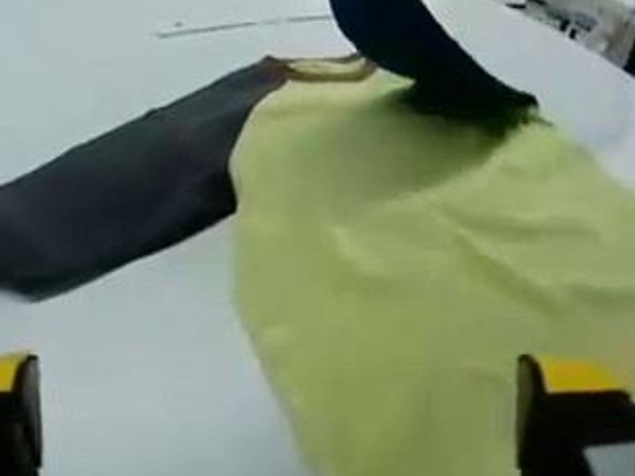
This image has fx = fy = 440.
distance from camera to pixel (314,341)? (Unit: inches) It's about 8.6 in away.
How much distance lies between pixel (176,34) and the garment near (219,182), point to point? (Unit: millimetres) approx 318 mm
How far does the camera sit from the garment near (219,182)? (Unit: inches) Approximately 11.4 in.
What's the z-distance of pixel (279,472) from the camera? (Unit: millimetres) 171 mm, roughly.
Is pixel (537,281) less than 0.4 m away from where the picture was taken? Yep
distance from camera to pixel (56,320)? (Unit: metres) The depth is 0.204 m.
